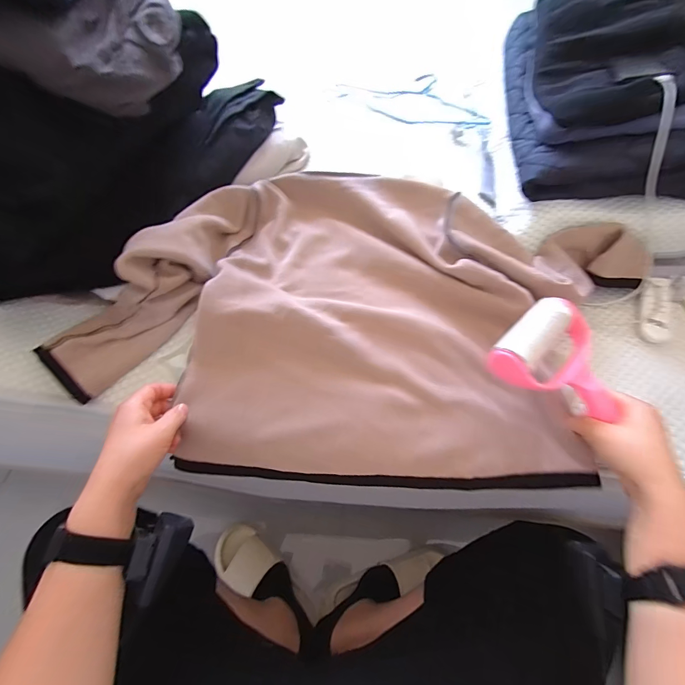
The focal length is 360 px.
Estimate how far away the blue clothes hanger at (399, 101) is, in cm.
84.6
